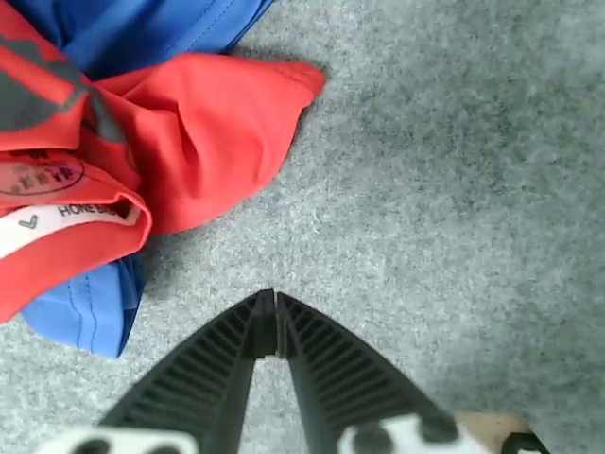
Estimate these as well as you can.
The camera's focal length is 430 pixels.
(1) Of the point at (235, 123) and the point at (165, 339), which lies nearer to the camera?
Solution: The point at (235, 123)
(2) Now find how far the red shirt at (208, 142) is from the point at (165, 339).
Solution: 4.2 in
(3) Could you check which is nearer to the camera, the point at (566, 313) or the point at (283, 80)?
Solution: The point at (283, 80)
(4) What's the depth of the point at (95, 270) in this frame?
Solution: 5.6 in
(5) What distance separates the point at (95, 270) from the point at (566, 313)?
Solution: 7.9 in
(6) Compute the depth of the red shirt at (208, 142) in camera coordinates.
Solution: 6.9 in
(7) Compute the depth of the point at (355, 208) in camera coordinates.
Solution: 7.7 in
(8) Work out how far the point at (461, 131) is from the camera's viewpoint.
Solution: 7.3 in
